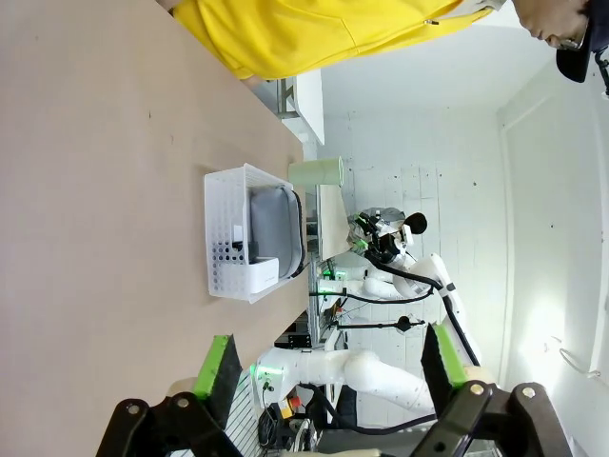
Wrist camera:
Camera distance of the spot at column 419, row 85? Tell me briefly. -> Roughly 328.5 cm from the viewpoint.
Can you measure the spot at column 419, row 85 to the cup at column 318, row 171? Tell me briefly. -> Close to 296.9 cm.
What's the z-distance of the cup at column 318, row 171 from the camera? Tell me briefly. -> I'd estimate 98.9 cm.
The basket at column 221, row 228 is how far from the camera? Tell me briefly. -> Maybe 52.1 cm.
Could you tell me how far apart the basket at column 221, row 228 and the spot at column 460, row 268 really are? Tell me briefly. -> approx 370.0 cm
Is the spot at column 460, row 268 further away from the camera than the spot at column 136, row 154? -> yep
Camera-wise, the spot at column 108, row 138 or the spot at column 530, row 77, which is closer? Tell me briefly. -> The spot at column 108, row 138 is nearer the lens.
